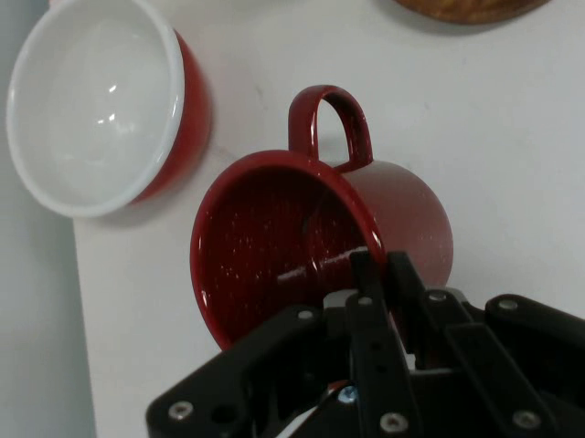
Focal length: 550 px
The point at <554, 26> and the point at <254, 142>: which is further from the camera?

The point at <254, 142>

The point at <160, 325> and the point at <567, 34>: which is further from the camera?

The point at <160, 325>

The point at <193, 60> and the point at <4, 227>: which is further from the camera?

The point at <4, 227>

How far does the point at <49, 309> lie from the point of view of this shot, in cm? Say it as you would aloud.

Fifty-two centimetres

